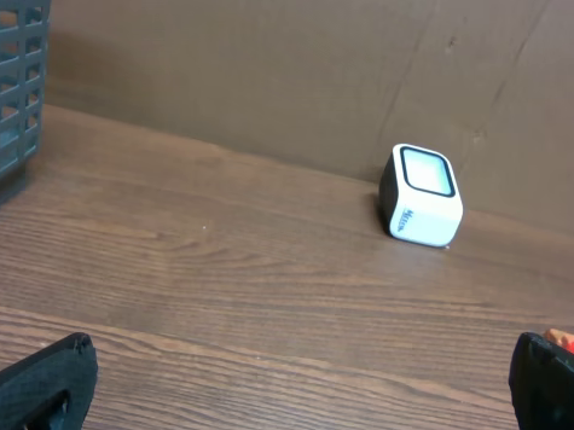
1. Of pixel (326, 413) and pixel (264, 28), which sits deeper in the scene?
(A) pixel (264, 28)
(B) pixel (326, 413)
A
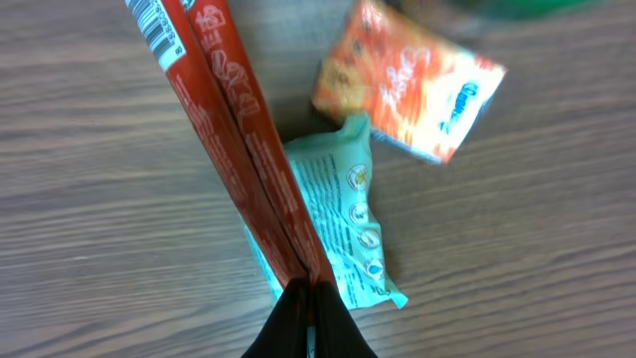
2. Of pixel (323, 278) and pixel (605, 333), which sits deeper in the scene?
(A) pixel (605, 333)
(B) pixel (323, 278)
A
